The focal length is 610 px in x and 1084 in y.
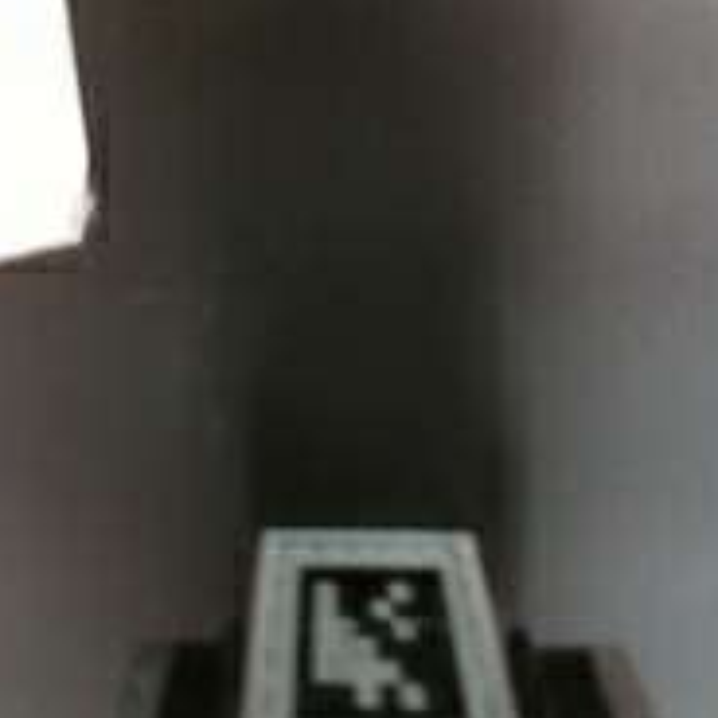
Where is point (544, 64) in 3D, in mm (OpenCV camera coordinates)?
(24, -21, 81)

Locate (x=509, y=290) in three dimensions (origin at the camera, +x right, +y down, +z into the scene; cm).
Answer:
(2.1, -0.5, 8.6)

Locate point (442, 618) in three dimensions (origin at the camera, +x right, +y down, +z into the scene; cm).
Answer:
(1.0, 1.7, 7.1)

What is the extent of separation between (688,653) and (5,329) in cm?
10.5

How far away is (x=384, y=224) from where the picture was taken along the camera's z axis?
8.4 centimetres

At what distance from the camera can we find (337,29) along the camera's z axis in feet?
0.258

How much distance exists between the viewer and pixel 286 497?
0.297ft

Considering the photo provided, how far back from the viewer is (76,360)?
86 mm

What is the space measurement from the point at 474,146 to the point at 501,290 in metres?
0.012

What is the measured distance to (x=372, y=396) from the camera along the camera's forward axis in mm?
88

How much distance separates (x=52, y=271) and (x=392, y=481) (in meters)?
0.050

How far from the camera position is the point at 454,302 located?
86 mm

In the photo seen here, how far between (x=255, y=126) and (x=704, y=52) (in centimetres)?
5.8

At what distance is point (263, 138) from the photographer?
8.1 centimetres

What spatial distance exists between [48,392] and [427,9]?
60 mm

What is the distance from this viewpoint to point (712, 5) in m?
0.080

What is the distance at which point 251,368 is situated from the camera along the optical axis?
0.087 metres

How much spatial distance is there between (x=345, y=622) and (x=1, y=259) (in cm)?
5.4
